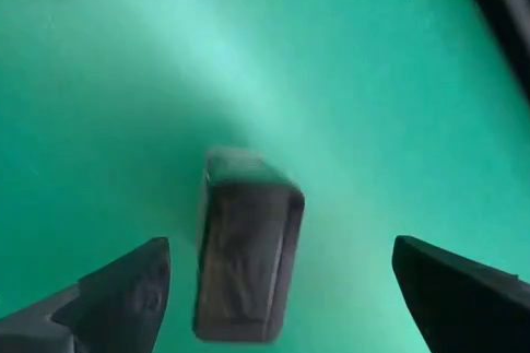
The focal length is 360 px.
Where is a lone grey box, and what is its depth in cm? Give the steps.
Location: (246, 259)
Edge pixels: (196, 241), (295, 254)
Apparent size = sqrt((295 - 196)^2 + (254 - 241)^2) = 100 px
Real size ≈ 3.3 cm
Depth = focal length * real size / apparent size = 360 * 3.3 / 100 = 11.9 cm
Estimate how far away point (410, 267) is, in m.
0.099
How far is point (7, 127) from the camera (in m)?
0.171
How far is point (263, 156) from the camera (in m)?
0.193
